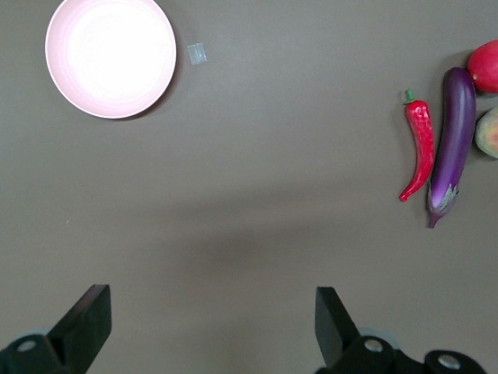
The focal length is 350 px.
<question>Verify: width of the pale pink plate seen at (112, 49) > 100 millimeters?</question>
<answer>yes</answer>
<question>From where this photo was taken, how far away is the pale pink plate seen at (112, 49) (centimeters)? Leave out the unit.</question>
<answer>53.4</answer>
